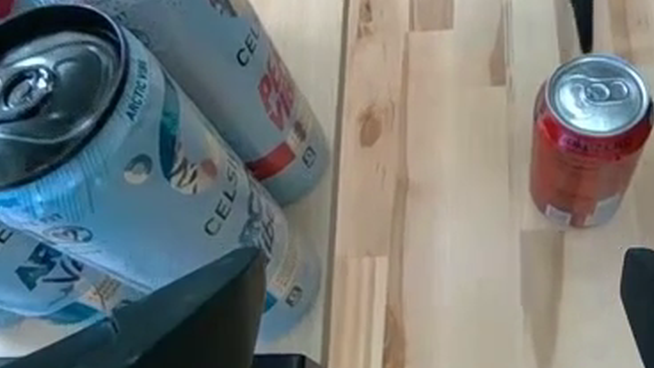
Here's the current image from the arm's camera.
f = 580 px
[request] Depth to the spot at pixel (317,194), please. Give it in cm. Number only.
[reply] 28.9
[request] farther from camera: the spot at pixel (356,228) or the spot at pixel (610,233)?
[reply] spot at pixel (356,228)
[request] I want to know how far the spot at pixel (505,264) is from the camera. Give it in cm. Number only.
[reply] 39.3
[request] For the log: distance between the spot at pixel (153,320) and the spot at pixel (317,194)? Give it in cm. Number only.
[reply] 21.3
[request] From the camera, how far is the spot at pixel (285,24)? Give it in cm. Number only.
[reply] 34.9
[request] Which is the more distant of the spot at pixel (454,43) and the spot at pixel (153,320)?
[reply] spot at pixel (454,43)
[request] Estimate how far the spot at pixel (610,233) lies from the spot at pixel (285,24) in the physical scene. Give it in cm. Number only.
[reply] 26.0
